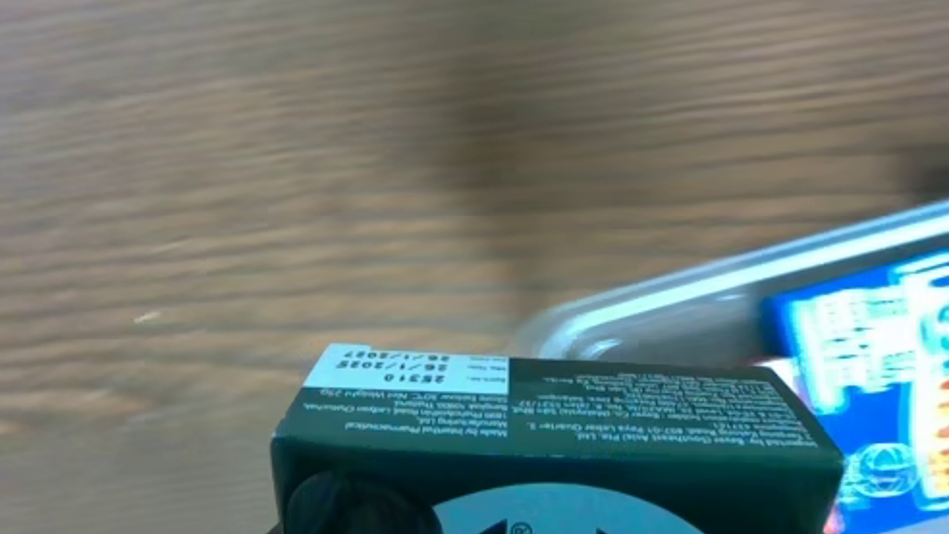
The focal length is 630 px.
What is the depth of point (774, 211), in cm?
27.9
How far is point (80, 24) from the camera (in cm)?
28.3
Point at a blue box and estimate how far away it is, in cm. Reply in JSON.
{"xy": [876, 328], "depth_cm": 24.3}
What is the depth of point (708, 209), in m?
0.279
